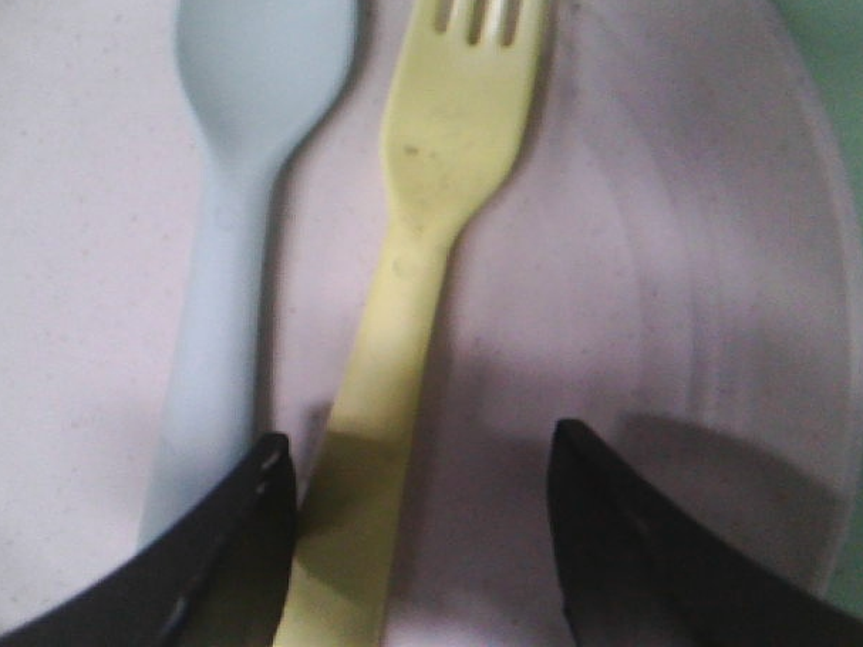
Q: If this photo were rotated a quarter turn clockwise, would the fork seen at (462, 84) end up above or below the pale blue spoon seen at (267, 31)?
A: Below
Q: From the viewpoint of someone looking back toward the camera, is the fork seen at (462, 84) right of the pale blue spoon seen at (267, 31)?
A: No
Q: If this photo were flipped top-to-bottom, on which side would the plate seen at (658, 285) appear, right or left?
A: Right
